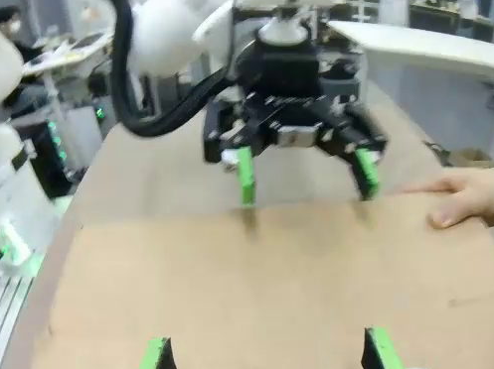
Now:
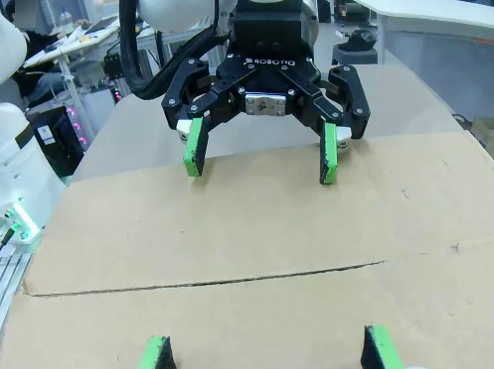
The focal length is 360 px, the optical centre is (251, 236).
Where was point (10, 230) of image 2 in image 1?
[0, 251]
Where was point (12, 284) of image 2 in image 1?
[2, 306]
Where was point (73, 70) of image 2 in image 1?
[57, 85]
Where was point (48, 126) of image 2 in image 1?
[30, 140]
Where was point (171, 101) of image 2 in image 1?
moved
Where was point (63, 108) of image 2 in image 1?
[45, 123]
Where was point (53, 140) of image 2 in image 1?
[35, 154]
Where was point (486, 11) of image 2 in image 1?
[470, 45]
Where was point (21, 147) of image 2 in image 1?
[16, 169]
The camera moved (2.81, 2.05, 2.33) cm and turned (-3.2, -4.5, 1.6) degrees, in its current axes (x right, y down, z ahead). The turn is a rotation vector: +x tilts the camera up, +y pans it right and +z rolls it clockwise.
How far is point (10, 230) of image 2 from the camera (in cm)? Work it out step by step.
In image 1: (0, 251)
Lens distortion: too large to triangulate
Depth ≈ 56.5 cm
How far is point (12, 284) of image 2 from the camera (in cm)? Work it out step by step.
In image 1: (2, 306)
Lens distortion: too large to triangulate
Depth ≈ 53.8 cm
